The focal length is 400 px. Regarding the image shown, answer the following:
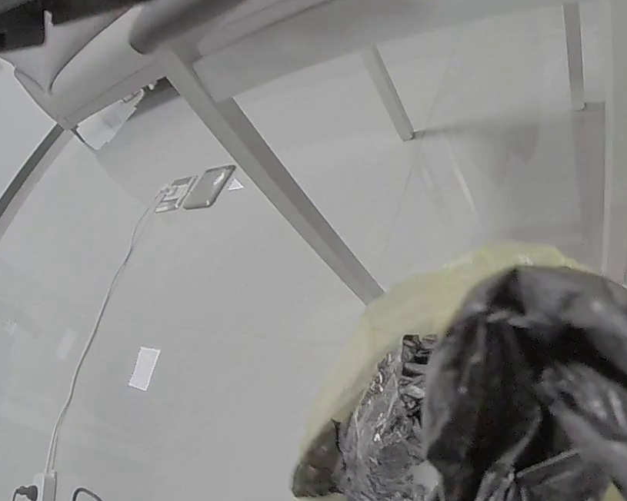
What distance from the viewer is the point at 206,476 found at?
57.9 cm

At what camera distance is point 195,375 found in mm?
711

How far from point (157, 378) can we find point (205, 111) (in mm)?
585

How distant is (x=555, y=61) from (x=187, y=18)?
76.1cm

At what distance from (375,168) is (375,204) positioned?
10.1 cm

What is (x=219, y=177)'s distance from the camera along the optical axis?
3.527 feet

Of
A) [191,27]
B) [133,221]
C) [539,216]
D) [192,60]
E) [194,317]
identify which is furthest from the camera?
[133,221]

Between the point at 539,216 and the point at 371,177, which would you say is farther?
the point at 371,177

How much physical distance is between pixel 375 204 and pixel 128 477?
66.3 centimetres

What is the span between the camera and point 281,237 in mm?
793

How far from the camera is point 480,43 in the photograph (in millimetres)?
876

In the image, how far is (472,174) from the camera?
623mm

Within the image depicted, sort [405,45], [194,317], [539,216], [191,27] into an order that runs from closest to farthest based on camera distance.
[191,27] < [539,216] < [194,317] < [405,45]

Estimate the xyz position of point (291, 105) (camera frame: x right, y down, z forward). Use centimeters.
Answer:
(-7.8, -40.6, 114.9)

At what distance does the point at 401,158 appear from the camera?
746 mm

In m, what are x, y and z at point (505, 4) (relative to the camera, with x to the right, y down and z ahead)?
(0.108, -0.160, 0.210)

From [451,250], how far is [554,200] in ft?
0.562

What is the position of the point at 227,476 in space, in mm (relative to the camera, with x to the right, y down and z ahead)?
(-144, 319, 556)

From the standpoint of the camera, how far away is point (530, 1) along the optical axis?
0.664 ft

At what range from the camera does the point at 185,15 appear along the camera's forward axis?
0.873 feet

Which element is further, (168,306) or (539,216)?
(168,306)

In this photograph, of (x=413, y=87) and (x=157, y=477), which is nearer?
(x=157, y=477)

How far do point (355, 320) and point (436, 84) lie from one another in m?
0.587
